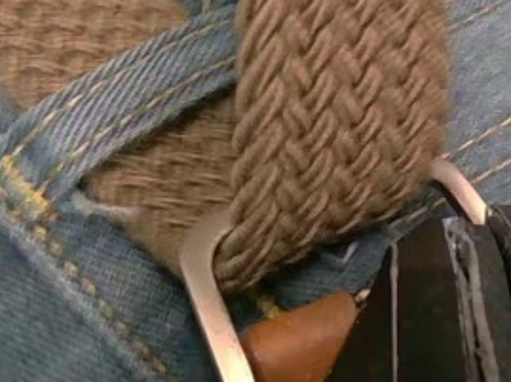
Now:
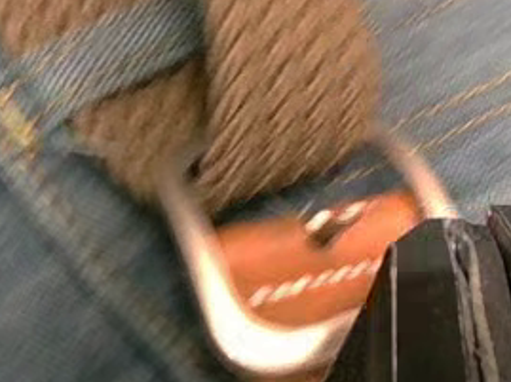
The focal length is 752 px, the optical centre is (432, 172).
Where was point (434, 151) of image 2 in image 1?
[508, 174]
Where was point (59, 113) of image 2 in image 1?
[72, 172]
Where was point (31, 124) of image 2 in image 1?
[44, 182]
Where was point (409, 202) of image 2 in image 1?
hidden
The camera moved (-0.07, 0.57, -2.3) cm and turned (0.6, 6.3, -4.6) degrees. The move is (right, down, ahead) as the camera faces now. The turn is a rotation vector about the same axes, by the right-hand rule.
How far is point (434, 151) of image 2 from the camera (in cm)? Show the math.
Match in image 1: (508, 174)
Lens distortion: small
Corrected for the turn = (508, 174) rotated by (-0.6, -6.3, 4.6) degrees = (424, 185)
Parallax in y = 185 - 151 = 34 px
Pixels from centre = 185 - 172 = 13 px
Depth = (focal length · move down - pixels from centre · move ahead) / parallax = (752 · 0.57 - 13 · (-2.3)) / 34 = (428.64 - (-29.9)) / 34 = 458.54 / 34 = 13.5 cm
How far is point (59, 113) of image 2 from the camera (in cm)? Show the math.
Match in image 1: (72, 172)
Lens distortion: small
Corrected for the turn = (72, 172) rotated by (-0.6, -6.3, 4.6) degrees = (-35, 146)
Parallax in x = -35 - 59 = -94 px
Pixels from centre = -35 - 432 = -467 px
Depth = (focal length · move right - pixels from centre · move ahead) / parallax = (752 · (-0.07) - (-467) · (-2.3)) / (-94) = (-52.64 - 1074.1) / (-94) = -1126.74 / (-94) = 12.0 cm
